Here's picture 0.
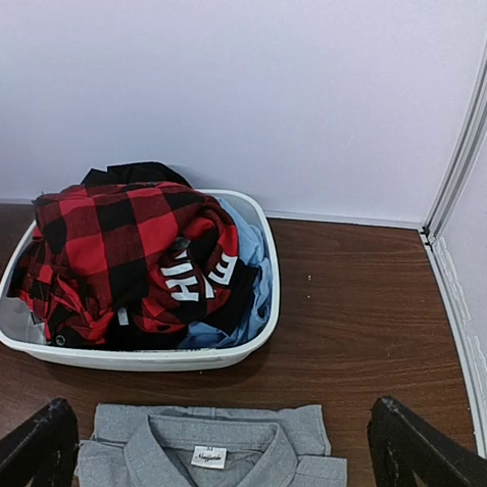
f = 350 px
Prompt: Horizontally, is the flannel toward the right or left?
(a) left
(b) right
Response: (a)

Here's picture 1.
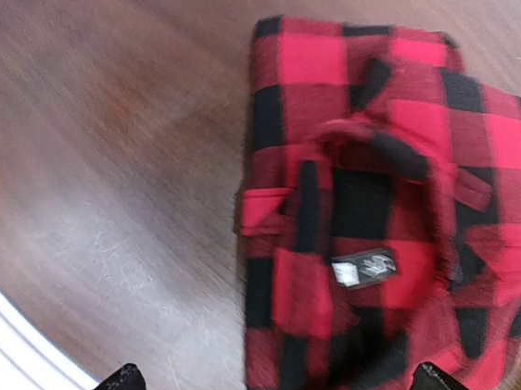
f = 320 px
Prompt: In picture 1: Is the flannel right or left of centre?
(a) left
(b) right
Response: (b)

